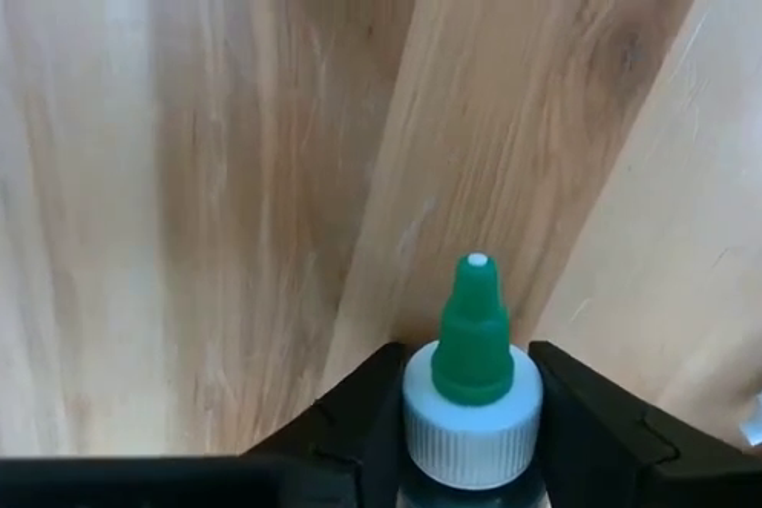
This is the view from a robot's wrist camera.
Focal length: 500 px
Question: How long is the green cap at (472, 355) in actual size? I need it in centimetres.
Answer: About 2.7 cm

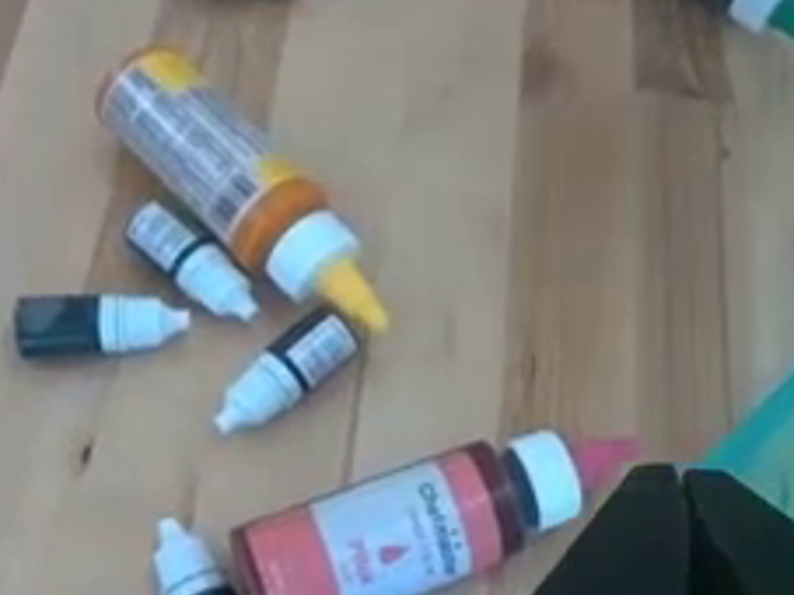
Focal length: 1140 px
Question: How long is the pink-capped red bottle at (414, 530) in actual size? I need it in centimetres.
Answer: About 12.5 cm

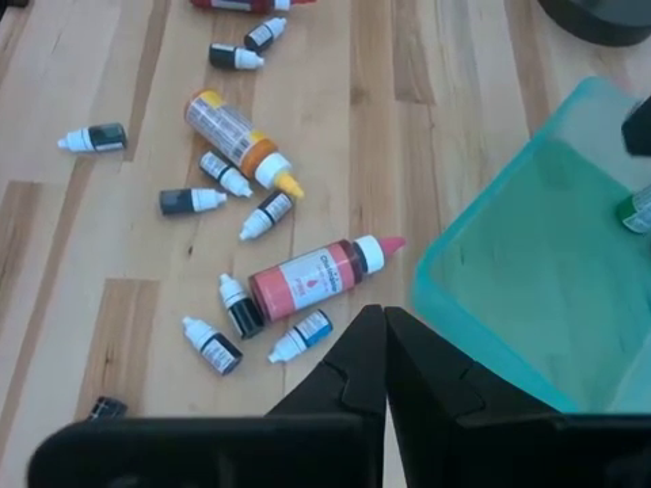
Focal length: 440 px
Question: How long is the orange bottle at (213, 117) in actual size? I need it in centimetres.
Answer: About 11.8 cm

